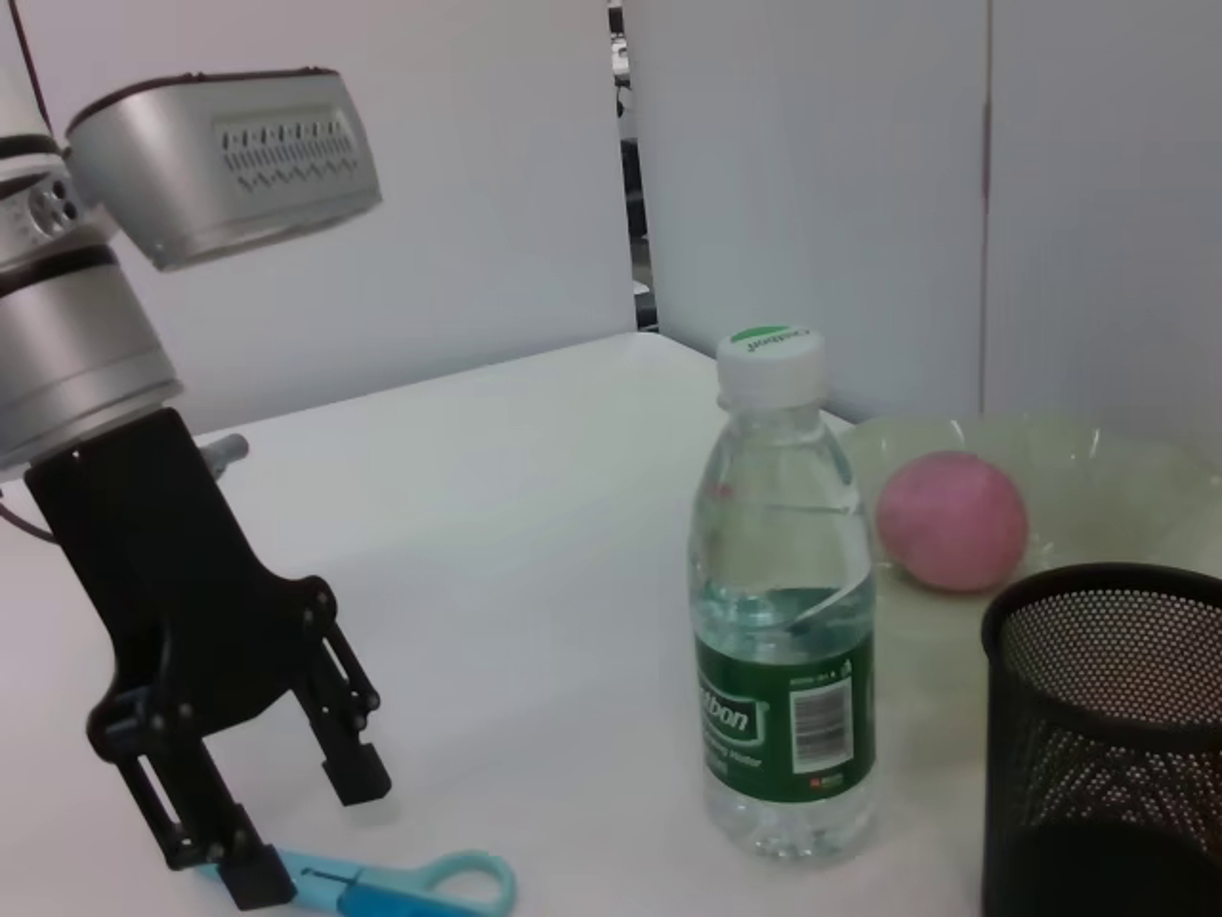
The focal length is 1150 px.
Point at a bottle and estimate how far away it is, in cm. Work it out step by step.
Position in the image: (778, 574)
Edges: (690, 594), (873, 594)
Apparent span = 873 - 690 = 183 px
Physical span ~ 5.7 cm
Distance from the camera = focal length * physical span / apparent span = 1150 * 5.7 / 183 = 35.8 cm
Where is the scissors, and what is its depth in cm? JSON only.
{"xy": [337, 887], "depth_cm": 39.5}
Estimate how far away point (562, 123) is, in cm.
89.8
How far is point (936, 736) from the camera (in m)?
0.448
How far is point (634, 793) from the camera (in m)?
0.436
